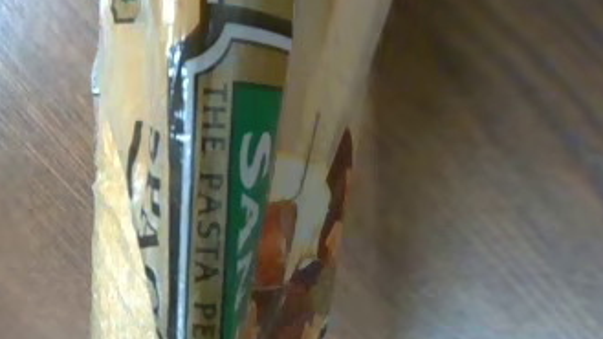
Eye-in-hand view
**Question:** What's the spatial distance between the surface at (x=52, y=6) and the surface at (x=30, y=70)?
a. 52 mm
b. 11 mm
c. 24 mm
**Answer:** c

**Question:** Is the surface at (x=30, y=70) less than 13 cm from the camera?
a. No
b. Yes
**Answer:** a

